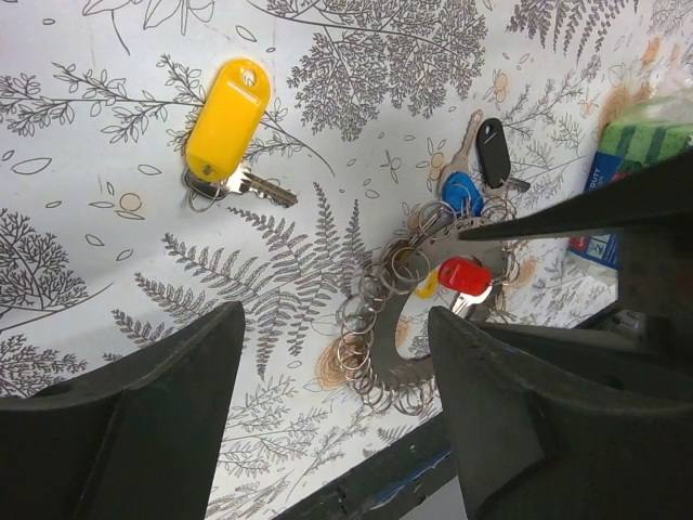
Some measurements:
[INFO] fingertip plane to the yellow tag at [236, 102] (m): 0.07
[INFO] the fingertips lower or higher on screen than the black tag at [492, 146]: lower
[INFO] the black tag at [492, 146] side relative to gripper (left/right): right
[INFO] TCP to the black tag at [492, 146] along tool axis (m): 0.14
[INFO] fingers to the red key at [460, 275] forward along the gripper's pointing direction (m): 0.10
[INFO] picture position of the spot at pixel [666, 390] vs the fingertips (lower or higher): lower
